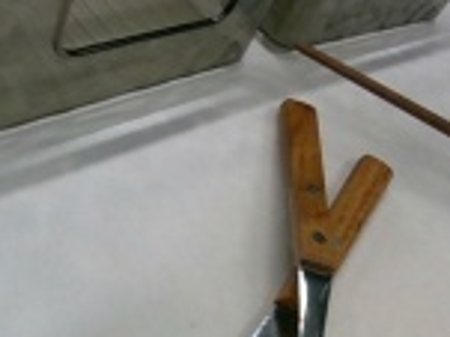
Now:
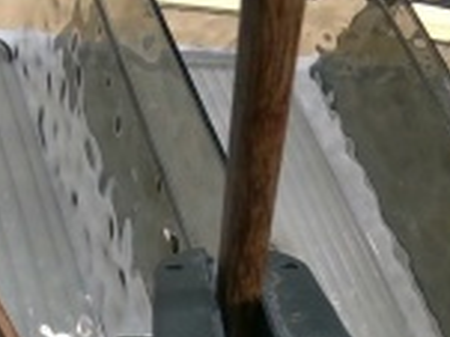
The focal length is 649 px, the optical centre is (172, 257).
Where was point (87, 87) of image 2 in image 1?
out of view
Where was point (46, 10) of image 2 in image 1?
out of view
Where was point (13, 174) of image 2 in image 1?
out of view
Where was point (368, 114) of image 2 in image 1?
out of view
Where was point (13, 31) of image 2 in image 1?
out of view
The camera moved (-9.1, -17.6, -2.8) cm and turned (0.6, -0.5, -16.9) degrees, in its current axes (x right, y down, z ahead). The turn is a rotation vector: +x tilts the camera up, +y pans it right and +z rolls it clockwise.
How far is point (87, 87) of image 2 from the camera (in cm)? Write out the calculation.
Match in image 1: out of view, so can't triangulate
Depth by eye ≈ 25.3 cm
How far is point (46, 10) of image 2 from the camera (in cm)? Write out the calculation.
Match in image 1: out of view, so can't triangulate
Depth by eye ≈ 27.5 cm
